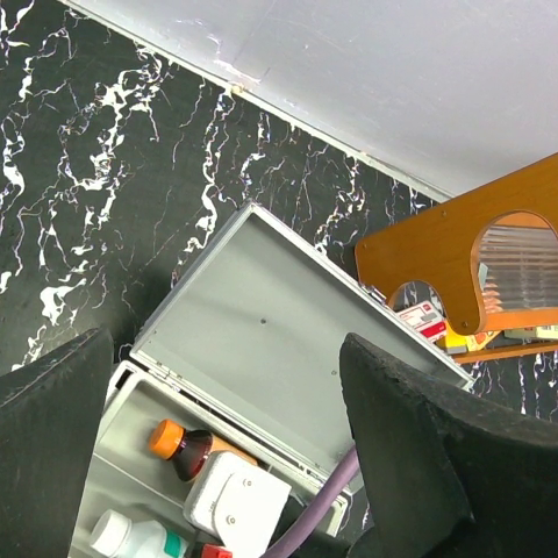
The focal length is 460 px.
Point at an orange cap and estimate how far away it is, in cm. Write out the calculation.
Location: (165, 438)
Opposite edges: (158, 454), (174, 422)
Span in pixels = √((174 - 158)² + (454 - 422)²) = 36 px
Actual span ≈ 2.8 cm
Distance from the camera = focal length · actual span / span in pixels = 460 · 2.8 / 36 = 35.8 cm
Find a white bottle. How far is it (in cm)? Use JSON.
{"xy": [119, 537], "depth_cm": 33.5}
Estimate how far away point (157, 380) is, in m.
0.375
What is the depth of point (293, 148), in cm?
64.2
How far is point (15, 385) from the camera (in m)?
0.095
